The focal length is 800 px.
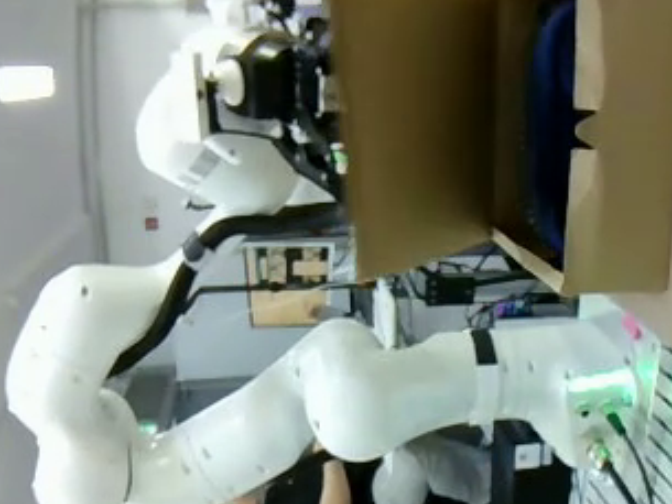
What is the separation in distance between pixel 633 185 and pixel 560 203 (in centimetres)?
6.5

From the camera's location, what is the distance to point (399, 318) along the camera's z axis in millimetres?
2759

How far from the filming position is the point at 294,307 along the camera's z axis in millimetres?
3300

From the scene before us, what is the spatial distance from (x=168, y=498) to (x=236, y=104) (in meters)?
0.445

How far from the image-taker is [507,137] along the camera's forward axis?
720 millimetres

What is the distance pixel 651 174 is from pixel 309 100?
0.301 m

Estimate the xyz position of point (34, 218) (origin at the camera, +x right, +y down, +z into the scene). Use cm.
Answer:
(-177.8, -23.5, 451.9)

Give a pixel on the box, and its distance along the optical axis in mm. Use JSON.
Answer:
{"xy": [622, 119], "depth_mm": 521}

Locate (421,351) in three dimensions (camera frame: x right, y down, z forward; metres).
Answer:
(0.097, 0.113, 0.909)

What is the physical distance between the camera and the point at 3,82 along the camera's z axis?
160.38 inches

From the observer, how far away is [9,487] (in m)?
3.762

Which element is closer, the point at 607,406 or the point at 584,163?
the point at 584,163

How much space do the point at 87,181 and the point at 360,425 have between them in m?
5.239

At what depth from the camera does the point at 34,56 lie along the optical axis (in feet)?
15.100

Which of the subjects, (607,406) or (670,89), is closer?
(670,89)

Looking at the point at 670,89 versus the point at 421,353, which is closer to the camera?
the point at 670,89

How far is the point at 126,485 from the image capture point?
848 millimetres

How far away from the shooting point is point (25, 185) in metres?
4.392
